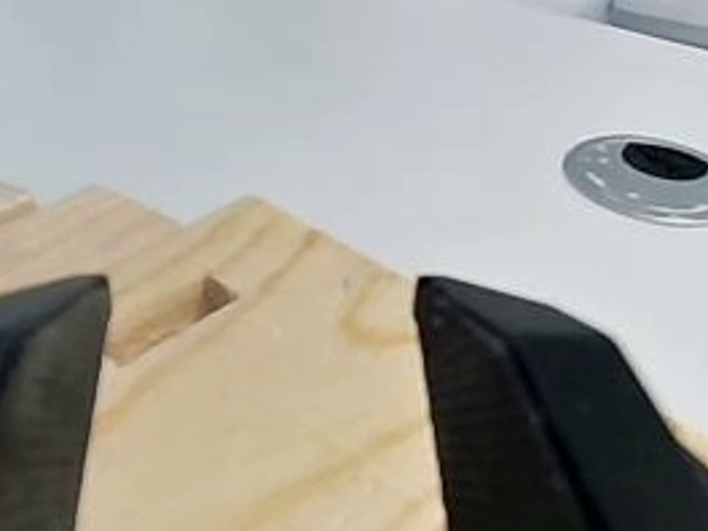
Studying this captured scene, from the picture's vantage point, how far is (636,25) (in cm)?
44.0

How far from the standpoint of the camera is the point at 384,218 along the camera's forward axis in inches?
10.69

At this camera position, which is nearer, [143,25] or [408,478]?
[408,478]

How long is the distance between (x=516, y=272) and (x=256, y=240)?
0.09 m

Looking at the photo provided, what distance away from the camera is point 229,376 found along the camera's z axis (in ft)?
0.56

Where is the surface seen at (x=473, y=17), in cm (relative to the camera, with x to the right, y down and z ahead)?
(6.0, -12.8, 43.7)

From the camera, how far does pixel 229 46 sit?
0.38 metres

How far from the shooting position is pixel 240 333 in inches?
7.16

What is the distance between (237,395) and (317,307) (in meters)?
0.04

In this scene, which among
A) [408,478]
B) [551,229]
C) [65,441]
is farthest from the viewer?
[551,229]

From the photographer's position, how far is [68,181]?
0.896 ft

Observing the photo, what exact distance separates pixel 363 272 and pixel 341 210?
72 mm

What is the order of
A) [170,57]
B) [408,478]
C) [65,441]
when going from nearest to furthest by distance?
1. [65,441]
2. [408,478]
3. [170,57]

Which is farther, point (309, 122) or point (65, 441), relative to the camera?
point (309, 122)

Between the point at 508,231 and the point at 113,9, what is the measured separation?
0.25m

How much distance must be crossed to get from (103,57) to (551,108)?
0.20 m

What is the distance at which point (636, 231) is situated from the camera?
279mm

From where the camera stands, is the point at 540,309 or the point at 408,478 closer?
the point at 540,309

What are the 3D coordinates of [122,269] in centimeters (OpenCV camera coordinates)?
(-5.9, 0.1, 20.0)

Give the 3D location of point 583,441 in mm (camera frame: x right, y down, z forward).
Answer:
(18, 14, 67)

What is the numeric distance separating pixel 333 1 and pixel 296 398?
32.6 centimetres

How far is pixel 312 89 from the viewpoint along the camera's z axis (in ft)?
1.15

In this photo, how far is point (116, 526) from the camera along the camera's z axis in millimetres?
137
